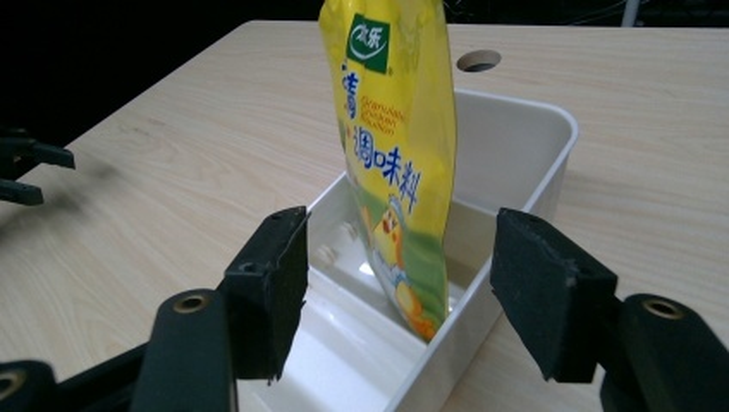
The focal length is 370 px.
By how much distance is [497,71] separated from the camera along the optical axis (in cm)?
40.0

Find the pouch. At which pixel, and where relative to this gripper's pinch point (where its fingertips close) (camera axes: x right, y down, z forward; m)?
(396, 162), offset (0.005, -0.027, 0.046)

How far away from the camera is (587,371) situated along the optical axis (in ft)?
0.236

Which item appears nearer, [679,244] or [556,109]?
[556,109]

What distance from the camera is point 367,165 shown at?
0.584 feet

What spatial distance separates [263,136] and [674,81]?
408 millimetres

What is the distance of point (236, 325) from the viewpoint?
72 millimetres

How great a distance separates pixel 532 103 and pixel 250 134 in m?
0.343

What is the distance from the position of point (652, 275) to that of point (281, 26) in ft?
2.222

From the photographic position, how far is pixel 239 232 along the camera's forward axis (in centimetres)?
34.7

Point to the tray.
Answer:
(540,169)

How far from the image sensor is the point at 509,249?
0.092 meters

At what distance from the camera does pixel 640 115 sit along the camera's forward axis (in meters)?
0.303

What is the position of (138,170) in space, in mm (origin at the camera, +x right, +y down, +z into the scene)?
(-291, -47, 480)

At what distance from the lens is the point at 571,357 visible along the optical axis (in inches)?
2.81

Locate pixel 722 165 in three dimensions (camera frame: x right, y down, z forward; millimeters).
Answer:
(246, -28, 254)

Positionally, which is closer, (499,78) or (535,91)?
(535,91)

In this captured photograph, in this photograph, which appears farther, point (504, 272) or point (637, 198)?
point (637, 198)

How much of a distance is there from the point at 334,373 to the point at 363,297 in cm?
5.3
